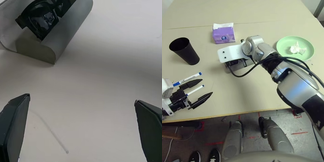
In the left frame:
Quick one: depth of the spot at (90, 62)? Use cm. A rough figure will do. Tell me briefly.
Estimated at 25 cm.
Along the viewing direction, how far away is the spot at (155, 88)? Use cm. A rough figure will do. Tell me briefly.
Roughly 23 cm from the viewpoint.
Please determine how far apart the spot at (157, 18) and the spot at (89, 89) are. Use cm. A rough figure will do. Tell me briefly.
Close to 21 cm.
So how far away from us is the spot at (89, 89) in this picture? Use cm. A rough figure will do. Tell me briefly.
22 cm.
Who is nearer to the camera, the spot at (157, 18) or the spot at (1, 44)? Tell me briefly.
Going with the spot at (1, 44).
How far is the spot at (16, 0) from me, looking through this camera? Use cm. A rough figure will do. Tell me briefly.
25 cm.
